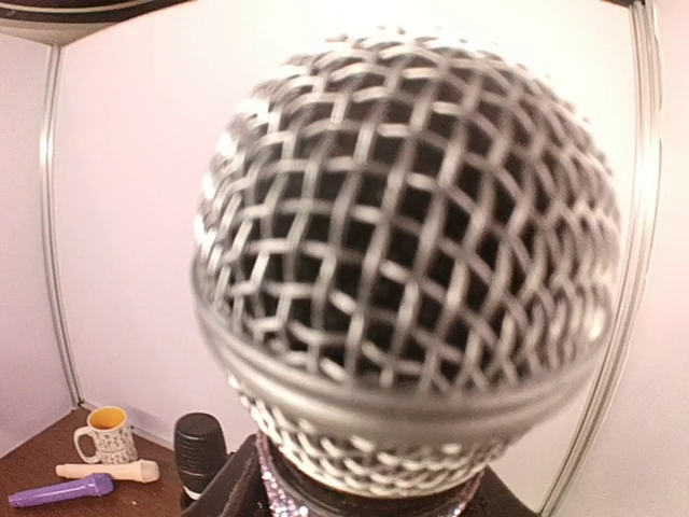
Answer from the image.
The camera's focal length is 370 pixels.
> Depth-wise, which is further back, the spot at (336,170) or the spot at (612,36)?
The spot at (612,36)
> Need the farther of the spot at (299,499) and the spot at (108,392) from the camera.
The spot at (108,392)
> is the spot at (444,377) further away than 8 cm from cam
No
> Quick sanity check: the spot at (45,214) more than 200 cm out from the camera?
No
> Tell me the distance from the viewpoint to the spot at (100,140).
61.8 cm
